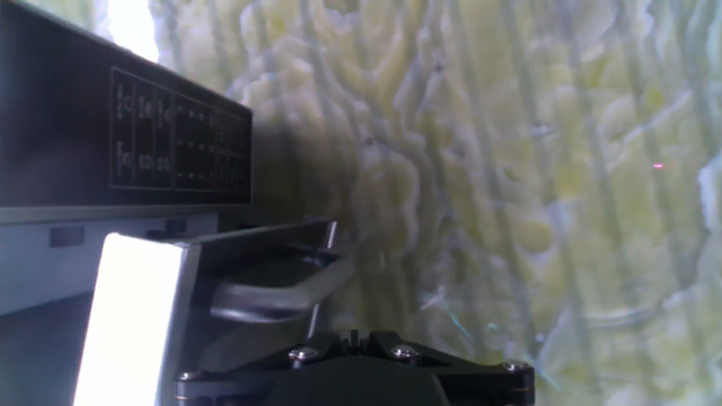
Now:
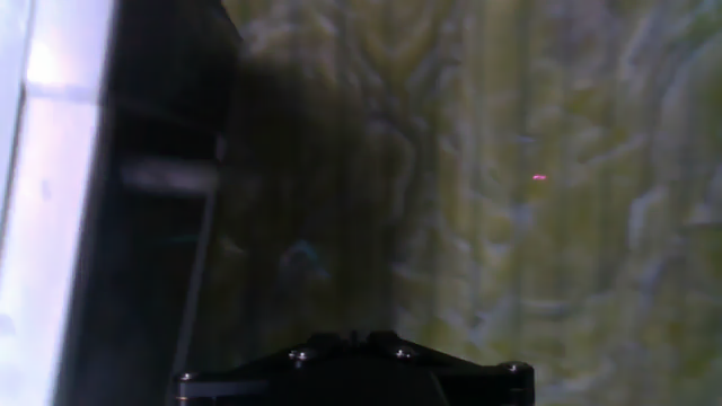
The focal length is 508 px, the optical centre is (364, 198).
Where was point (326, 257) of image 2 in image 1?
[348, 300]
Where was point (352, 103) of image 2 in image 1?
[342, 136]
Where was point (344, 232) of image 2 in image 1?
[362, 271]
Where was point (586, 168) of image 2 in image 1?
[624, 145]
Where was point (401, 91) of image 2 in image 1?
[389, 112]
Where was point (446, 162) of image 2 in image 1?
[455, 175]
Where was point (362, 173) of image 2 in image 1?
[367, 204]
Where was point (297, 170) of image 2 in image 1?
[301, 216]
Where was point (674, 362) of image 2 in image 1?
out of view
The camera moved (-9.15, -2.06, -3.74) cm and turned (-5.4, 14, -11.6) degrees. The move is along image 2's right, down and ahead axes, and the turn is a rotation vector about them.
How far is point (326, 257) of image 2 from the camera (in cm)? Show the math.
In image 1: (348, 300)
Lens distortion: small
Corrected for the turn = (348, 300) rotated by (5.4, -14, 11.6) degrees = (206, 236)
Disparity in x = 206 − 326 = -120 px
Pixels from centre = 206 − 364 = -158 px
Depth = (focal length × move right − pixels from centre × move ahead) / disparity = (508 × (-9.15) − (-158) × (-3.74)) / (-120) = (-4648.2 − 590.92) / (-120) = -5239.12 / (-120) = 43.7 cm
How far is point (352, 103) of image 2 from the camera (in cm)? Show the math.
In image 1: (342, 136)
Lens distortion: small
Corrected for the turn = (342, 136) rotated by (5.4, -14, 11.6) degrees = (232, 67)
Disparity in x = 232 − 352 = -120 px
Pixels from centre = 232 − 364 = -132 px
Depth = (focal length × move right − pixels from centre × move ahead) / disparity = (508 × (-9.15) − (-132) × (-3.74)) / (-120) = (-4648.2 − 493.68) / (-120) = -5141.88 / (-120) = 42.8 cm
